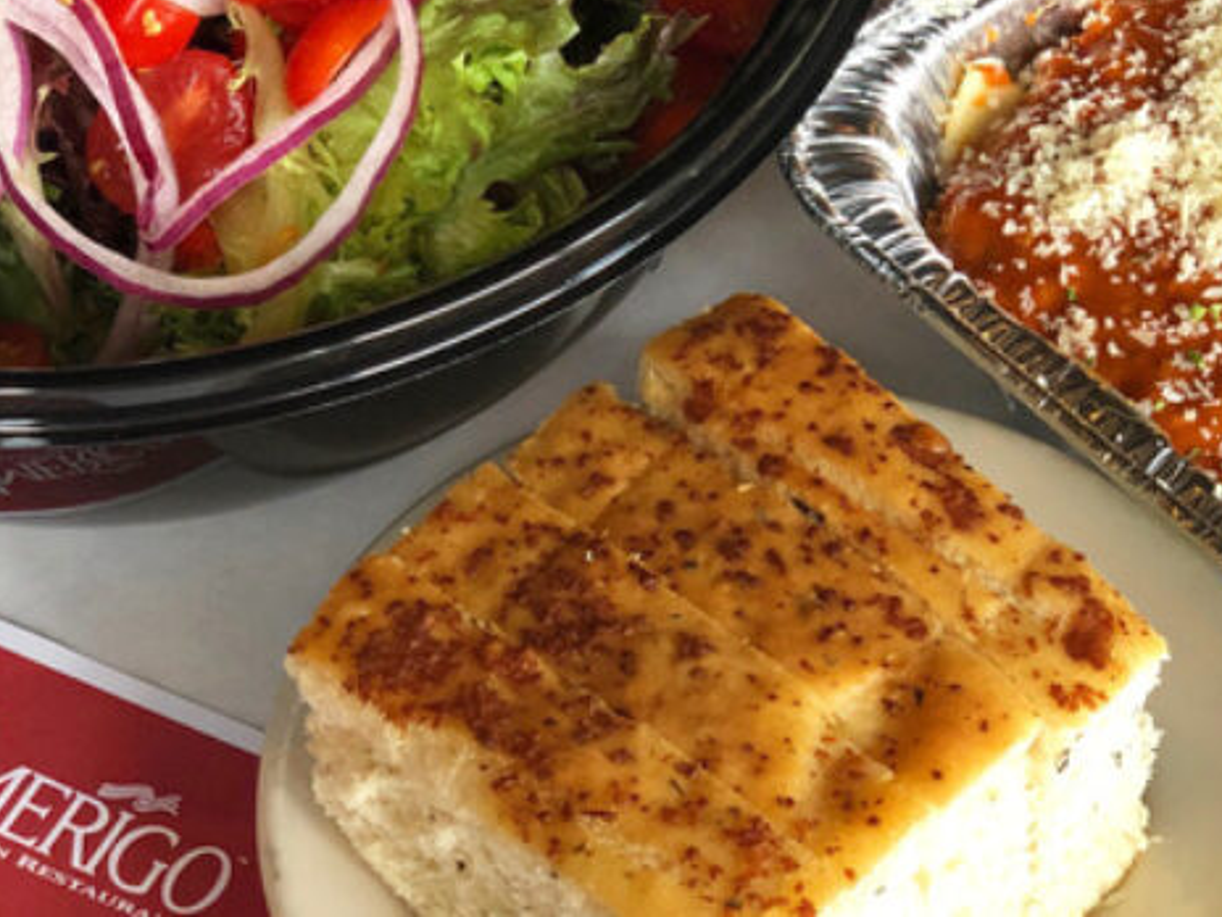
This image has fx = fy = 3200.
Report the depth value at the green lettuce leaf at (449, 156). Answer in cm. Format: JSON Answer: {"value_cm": 57.4}
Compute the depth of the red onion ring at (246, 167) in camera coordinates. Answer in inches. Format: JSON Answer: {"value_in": 22.0}
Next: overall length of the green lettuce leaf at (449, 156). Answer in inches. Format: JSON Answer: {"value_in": 4.1}
